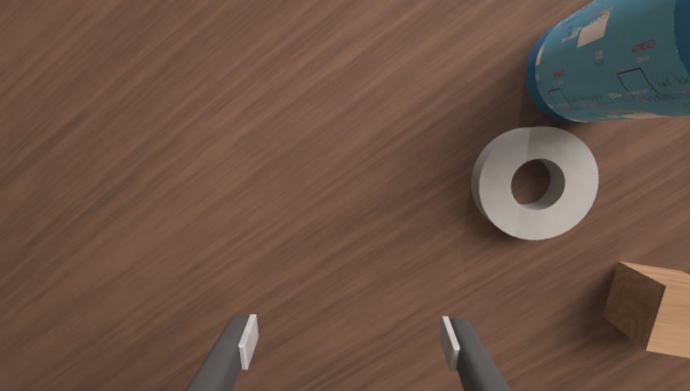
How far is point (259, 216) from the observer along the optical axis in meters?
0.26

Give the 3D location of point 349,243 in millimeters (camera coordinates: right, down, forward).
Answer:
(3, 34, 256)

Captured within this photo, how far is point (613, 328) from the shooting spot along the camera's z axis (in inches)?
9.84

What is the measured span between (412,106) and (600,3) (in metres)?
0.11

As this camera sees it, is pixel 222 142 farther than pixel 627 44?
Yes

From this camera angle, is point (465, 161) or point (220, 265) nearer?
point (465, 161)

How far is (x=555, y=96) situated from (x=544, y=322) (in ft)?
0.51

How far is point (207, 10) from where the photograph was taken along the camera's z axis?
0.780ft

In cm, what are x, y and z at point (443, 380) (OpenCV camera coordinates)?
(7.4, 13.8, 26.7)

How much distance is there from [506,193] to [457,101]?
6.7cm

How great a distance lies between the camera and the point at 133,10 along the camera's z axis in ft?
0.79

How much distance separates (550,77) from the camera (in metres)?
0.20

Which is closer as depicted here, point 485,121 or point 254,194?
point 485,121

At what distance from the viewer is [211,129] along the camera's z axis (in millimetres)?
251

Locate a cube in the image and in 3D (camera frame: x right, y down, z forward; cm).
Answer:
(652, 307), at (18.0, 6.6, 20.9)

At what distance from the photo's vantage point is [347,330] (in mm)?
267

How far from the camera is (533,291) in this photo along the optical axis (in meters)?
0.25

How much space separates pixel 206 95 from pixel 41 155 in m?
0.14
